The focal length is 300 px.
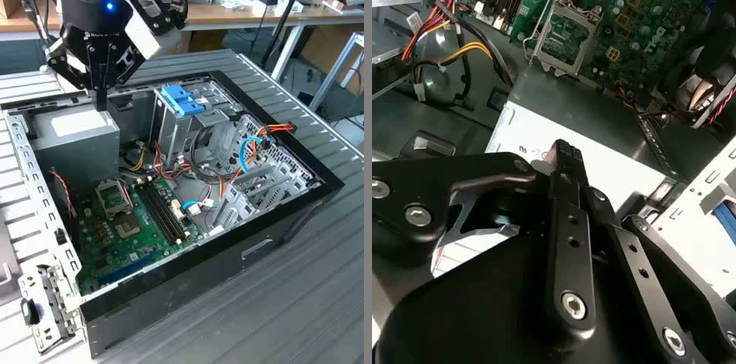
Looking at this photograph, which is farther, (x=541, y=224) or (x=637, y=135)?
(x=637, y=135)

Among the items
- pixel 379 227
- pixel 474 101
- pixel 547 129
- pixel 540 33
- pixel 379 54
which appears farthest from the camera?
pixel 474 101

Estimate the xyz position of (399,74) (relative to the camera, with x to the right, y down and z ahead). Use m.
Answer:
(-0.154, -0.108, 0.292)

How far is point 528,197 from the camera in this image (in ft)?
0.372

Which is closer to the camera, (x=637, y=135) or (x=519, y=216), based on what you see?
(x=519, y=216)

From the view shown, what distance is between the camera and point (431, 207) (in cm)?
7.6

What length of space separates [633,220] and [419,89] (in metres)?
0.299

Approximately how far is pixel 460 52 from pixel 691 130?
211 millimetres

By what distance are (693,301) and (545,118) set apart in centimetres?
14.3

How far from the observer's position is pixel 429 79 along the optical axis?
331 mm

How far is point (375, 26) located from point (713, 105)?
309mm

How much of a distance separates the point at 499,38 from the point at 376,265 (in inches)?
11.53

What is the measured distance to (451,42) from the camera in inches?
12.30

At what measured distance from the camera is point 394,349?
0.048 meters

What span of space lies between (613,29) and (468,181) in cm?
26.2

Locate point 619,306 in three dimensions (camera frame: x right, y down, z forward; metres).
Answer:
(0.017, 0.032, 0.078)

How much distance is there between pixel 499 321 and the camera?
0.200 ft

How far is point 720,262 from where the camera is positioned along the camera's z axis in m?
0.504

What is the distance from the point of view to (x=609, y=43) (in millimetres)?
299

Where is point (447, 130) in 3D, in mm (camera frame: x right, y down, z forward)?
(-114, -55, 319)

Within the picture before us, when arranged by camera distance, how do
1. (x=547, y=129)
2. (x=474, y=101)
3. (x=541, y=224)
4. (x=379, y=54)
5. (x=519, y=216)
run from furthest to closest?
(x=474, y=101) → (x=379, y=54) → (x=547, y=129) → (x=519, y=216) → (x=541, y=224)

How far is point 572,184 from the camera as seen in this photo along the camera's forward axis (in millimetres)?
120
